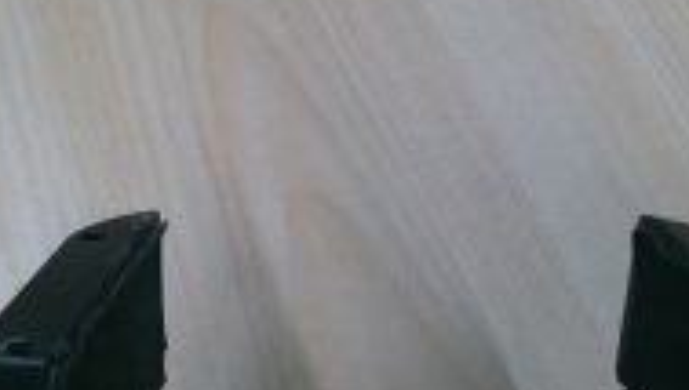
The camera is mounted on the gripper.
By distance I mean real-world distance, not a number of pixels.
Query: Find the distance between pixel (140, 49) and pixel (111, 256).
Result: 77 millimetres.
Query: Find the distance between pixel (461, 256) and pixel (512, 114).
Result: 30 millimetres.
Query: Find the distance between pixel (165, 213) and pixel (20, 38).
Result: 48 millimetres.
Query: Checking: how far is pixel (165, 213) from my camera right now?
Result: 138 millimetres.
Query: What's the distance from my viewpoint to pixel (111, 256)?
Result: 84 millimetres.
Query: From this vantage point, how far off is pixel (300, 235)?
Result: 138 millimetres.
